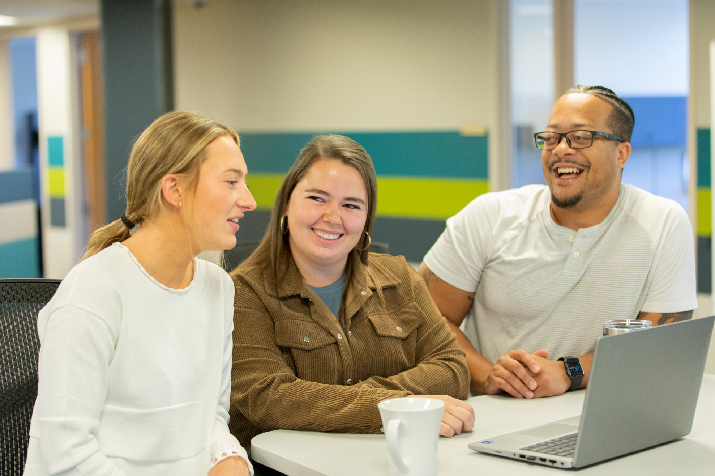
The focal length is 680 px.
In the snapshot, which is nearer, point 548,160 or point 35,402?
point 35,402

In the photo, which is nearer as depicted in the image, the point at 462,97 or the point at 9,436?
the point at 9,436

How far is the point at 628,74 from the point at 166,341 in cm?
344

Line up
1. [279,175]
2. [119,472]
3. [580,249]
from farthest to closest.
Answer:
[279,175]
[580,249]
[119,472]

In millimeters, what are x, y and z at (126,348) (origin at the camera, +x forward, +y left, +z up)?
(1146, 388, -186)

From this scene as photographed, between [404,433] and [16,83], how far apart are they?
254 inches

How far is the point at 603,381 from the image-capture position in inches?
40.4

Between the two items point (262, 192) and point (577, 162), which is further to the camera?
point (262, 192)

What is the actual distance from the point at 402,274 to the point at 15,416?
0.93m

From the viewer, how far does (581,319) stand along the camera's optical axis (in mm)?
1980

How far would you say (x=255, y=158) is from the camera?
5.62m

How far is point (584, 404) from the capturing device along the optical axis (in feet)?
3.35

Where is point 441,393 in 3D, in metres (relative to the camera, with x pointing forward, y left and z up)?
(1.55, -0.19, -0.35)

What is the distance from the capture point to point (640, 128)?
12.4ft

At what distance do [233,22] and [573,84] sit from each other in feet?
9.64

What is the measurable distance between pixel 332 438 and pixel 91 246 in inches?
22.8

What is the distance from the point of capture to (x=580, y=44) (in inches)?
159

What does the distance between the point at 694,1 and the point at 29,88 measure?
560 centimetres

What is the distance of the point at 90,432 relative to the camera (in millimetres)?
1075

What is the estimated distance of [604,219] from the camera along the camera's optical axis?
2.03 m

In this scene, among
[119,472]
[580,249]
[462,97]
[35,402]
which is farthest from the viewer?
[462,97]

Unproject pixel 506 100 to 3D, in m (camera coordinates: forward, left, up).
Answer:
(4.28, -0.94, 0.86)

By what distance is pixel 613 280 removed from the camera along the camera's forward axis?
1.96m
